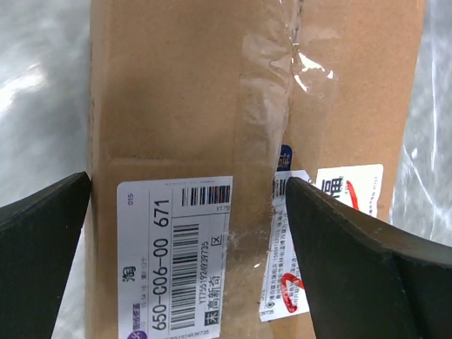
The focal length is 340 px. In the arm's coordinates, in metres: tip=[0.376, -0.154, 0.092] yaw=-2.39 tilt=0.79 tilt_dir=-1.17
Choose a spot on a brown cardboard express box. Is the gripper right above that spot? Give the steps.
Brown cardboard express box: pixel (198, 97)
Spot straight below the gripper: (186, 183)
Gap right in the picture ≈ -0.002 m
Gap up in the picture ≈ 0.037 m
Picture right, in the arm's axes = (cos(yaw), sin(yaw)) = (cos(-2.39), sin(-2.39)) = (-0.731, -0.683)
Picture up, in the arm's axes = (-sin(yaw), cos(yaw)) = (0.683, -0.731)
Move = gap right × picture right + gap up × picture up = -0.002 × (-0.731, -0.683) + 0.037 × (0.683, -0.731) = (0.027, -0.026) m
Target = tip + move = (0.376, -0.154) + (0.027, -0.026) = (0.403, -0.180) m
Distance to move = √(0.027² + (-0.026)²) = 0.037 m
Lined up (within 0.02 m)? 0.037 ≥ 0.02, so no
